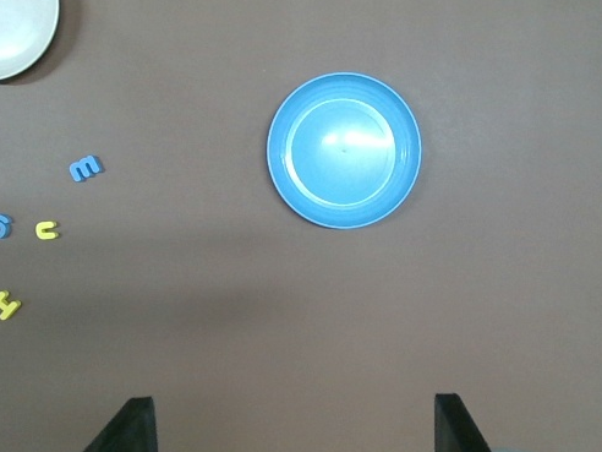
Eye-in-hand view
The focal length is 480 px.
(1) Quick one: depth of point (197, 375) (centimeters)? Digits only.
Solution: 67.1
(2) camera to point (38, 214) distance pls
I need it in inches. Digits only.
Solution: 25.6
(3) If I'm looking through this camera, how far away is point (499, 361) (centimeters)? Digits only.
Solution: 65.3
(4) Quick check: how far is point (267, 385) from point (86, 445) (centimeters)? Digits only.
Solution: 27.7
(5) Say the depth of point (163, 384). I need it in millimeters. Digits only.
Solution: 674
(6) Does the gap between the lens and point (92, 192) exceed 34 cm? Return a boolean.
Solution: True
